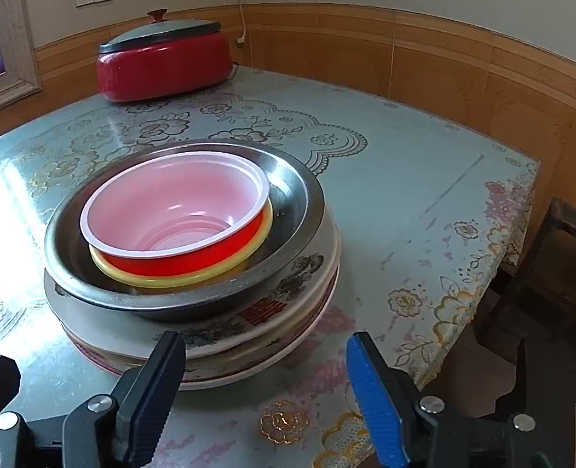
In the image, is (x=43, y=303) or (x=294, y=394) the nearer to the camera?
(x=294, y=394)

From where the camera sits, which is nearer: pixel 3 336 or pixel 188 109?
pixel 3 336

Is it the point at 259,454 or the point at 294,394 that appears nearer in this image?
the point at 259,454

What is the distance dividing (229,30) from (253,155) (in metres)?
1.712

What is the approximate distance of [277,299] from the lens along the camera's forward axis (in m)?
0.174

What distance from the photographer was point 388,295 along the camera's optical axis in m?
0.239

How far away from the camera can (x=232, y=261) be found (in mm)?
167

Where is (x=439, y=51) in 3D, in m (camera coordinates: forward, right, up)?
(1.033, 0.578, 0.686)

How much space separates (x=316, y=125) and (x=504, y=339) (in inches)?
45.94

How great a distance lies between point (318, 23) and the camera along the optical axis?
4.387ft

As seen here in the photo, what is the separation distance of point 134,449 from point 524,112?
130.1 cm

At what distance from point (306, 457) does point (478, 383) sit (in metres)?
1.152

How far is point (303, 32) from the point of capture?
4.658 ft

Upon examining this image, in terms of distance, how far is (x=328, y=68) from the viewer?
1.443m

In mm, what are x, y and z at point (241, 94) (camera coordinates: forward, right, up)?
(629, -90, 280)

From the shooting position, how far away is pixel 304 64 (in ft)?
5.008

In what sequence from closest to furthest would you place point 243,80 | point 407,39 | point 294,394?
point 294,394 → point 243,80 → point 407,39

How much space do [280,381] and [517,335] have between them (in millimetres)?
1343

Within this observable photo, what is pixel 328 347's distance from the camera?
0.675 feet

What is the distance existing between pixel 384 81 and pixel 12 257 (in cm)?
140.3

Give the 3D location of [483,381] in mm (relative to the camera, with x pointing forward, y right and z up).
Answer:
(987, 721, -524)

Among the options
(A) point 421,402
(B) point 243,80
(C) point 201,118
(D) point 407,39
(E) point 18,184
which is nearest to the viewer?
(A) point 421,402

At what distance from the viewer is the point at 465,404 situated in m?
0.927
